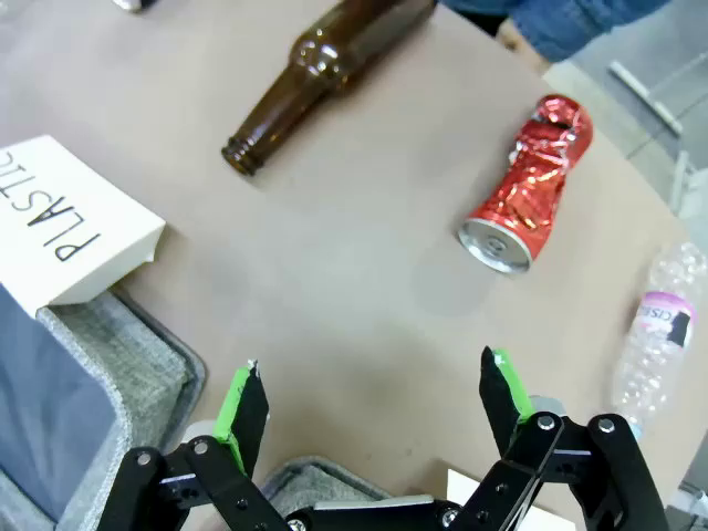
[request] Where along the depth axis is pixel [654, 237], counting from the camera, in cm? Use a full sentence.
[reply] From where the picture was taken, pixel [654, 237] is about 28.9 cm away.
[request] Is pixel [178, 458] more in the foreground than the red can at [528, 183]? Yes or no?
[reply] yes
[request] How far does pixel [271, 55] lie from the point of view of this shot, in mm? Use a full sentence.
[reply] Looking through the camera, pixel [271, 55] is about 263 mm away.
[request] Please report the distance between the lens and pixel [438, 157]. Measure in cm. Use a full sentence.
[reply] Pixel [438, 157] is at a depth of 26.9 cm.
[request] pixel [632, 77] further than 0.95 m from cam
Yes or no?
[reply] yes
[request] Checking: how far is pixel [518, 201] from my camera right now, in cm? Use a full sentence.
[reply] The camera is separated from pixel [518, 201] by 22.5 cm.
